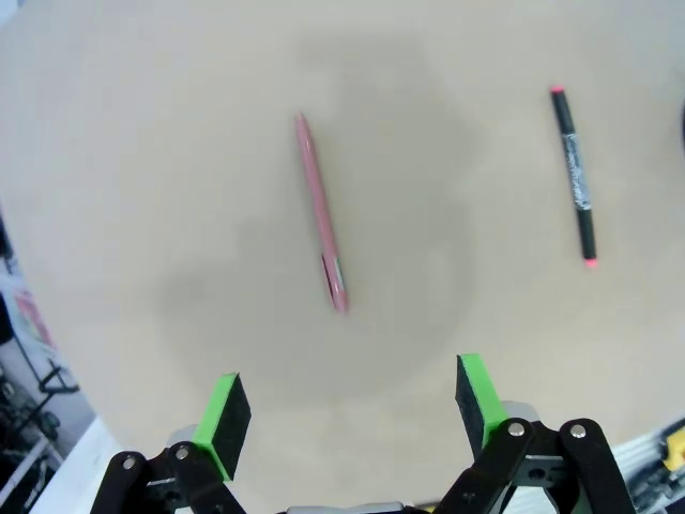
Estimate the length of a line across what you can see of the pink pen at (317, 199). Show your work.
True size ≈ 14.4 cm
Opposite edges: (300, 114), (341, 312)
Apparent size = √((341 − 300)² + (312 − 114)²) = 202 px
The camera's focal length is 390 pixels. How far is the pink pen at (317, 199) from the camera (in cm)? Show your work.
Depth = focal length × true size / apparent size = 390 × 14.4 / 202 = 27.8 cm
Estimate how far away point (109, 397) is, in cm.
34.9
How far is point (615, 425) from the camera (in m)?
0.327
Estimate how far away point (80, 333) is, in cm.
32.1
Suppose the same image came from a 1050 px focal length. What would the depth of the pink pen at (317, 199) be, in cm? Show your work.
Depth = focal length × true size / apparent size = 1050 × 14.4 / 202 = 74.9 cm
